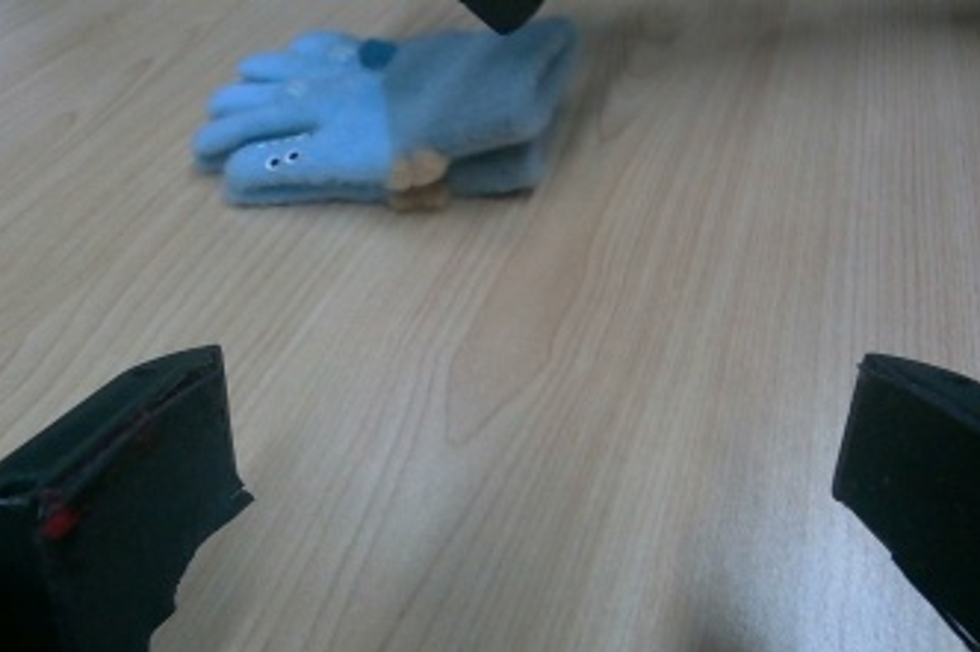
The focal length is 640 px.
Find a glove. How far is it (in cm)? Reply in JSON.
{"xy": [394, 122], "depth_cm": 20.5}
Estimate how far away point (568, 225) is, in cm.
19.2
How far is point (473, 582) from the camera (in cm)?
12.4
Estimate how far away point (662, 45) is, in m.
0.261
